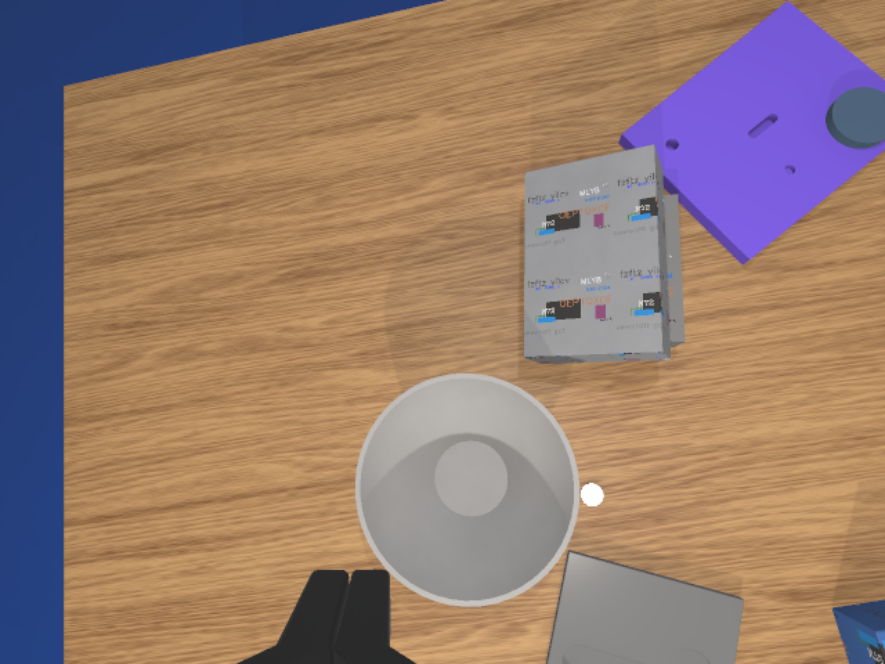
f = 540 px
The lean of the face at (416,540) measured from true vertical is 36°.
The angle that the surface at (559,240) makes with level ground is 23°.
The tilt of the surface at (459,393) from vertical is 33°.
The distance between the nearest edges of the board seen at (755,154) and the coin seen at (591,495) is 22 centimetres.
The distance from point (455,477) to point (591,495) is 11 centimetres.
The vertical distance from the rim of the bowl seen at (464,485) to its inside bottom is 7 centimetres.
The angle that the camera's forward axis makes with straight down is 13°.
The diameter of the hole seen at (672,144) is 1 centimetre.
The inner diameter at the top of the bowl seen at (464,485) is 15 centimetres.
